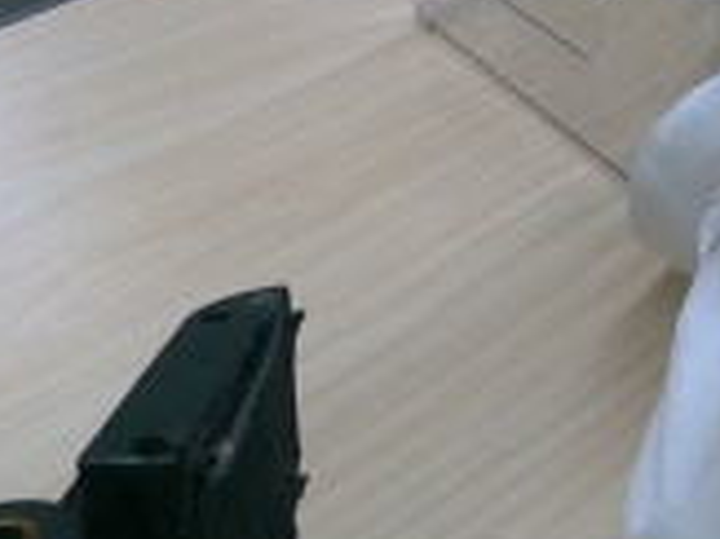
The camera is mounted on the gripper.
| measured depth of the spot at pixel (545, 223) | 12 inches |
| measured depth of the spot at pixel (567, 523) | 9 inches |
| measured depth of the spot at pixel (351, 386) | 10 inches |
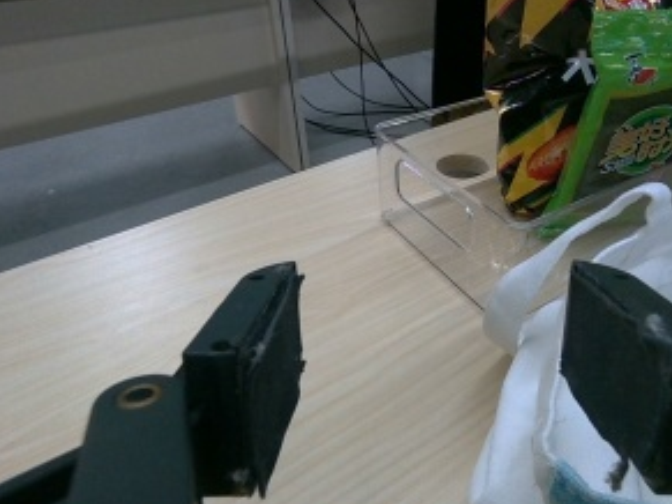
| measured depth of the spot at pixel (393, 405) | 10 inches |
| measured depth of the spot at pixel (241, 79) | 61 inches |
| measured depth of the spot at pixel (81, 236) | 62 inches |
